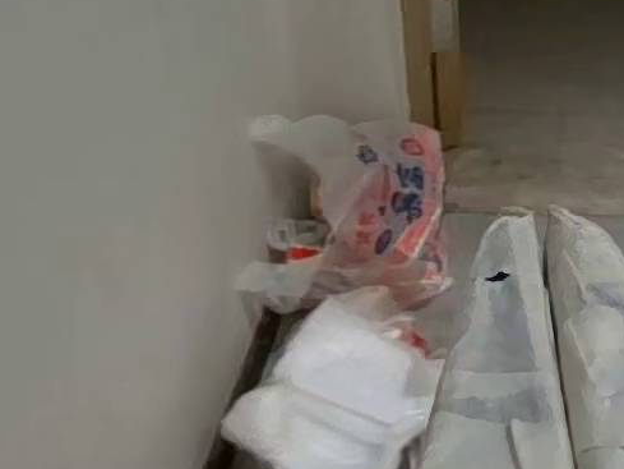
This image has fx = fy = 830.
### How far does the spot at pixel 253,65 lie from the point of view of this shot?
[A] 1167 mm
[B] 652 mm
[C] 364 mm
[A] 1167 mm

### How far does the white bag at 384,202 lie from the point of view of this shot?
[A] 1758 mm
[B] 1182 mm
[B] 1182 mm

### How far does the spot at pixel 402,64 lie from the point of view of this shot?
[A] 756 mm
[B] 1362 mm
[B] 1362 mm

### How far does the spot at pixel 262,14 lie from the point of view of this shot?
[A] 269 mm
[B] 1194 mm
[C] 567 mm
[B] 1194 mm

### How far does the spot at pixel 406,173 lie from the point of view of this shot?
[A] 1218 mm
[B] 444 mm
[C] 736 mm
[A] 1218 mm

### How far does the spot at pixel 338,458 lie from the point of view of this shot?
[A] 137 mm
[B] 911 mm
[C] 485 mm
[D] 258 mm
[B] 911 mm

